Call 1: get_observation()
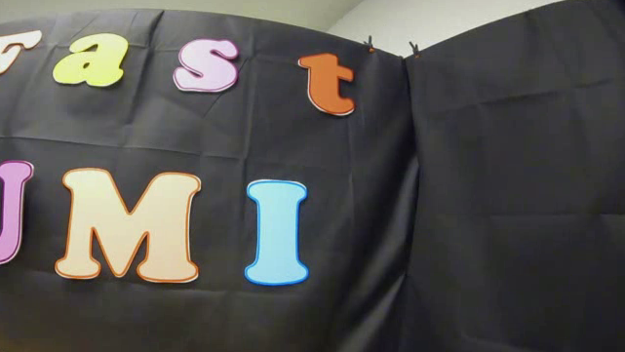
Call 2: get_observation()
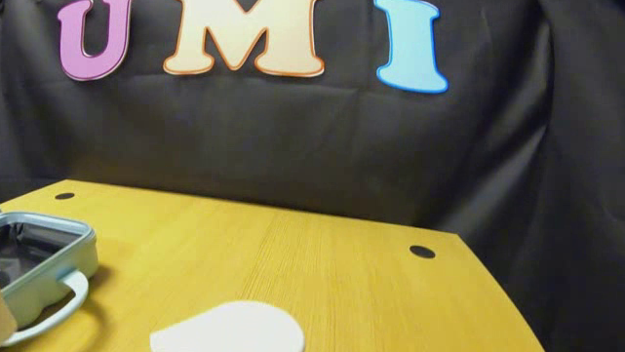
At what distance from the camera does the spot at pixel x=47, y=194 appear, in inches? 24.2 inches
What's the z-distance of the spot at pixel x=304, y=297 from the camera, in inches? 16.0 inches
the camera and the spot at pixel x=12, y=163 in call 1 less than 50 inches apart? yes
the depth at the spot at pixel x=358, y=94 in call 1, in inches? 42.7 inches
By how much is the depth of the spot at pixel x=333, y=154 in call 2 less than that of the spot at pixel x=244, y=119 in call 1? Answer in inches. 6.4 inches
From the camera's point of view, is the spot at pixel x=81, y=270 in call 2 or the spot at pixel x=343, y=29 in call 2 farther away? the spot at pixel x=343, y=29 in call 2
